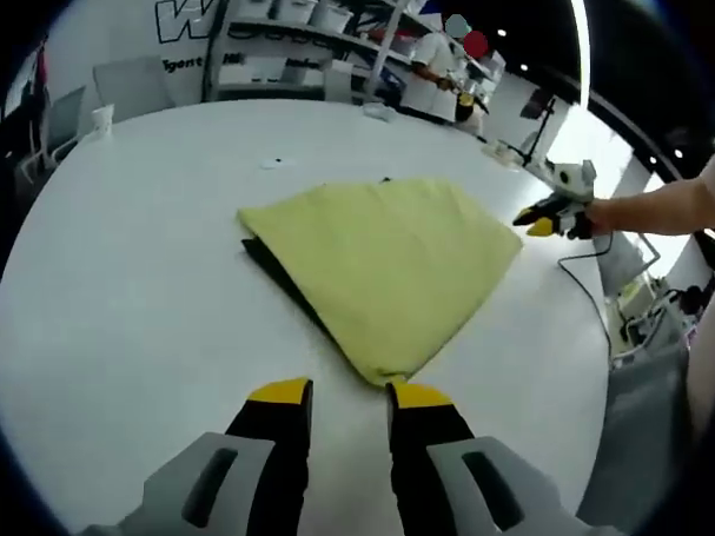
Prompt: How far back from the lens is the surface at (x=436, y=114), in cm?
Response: about 131 cm

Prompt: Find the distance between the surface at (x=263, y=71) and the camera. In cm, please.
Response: about 152 cm

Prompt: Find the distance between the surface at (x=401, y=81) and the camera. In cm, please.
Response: about 288 cm

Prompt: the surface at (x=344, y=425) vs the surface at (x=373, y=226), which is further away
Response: the surface at (x=373, y=226)

